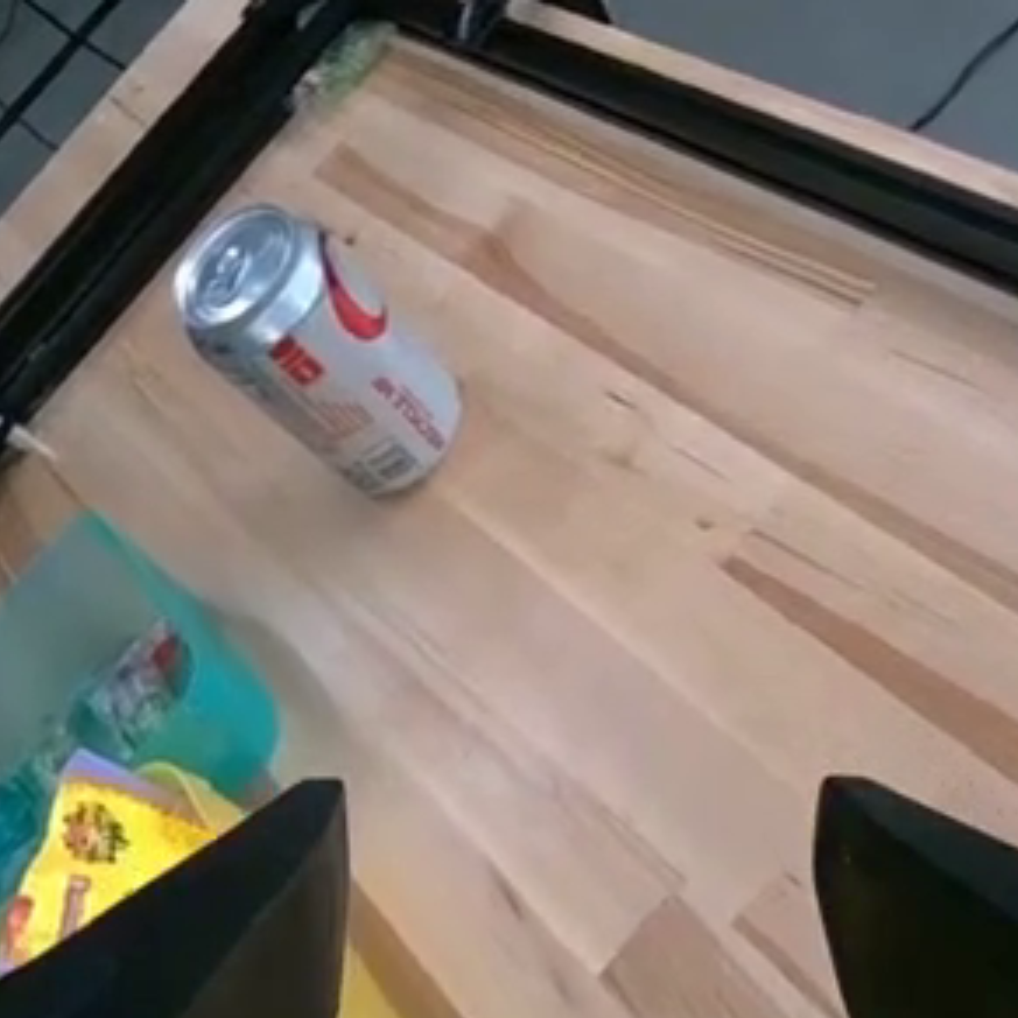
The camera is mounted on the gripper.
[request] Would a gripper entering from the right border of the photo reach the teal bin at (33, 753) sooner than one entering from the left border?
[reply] no
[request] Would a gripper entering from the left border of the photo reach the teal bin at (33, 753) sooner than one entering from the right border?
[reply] yes
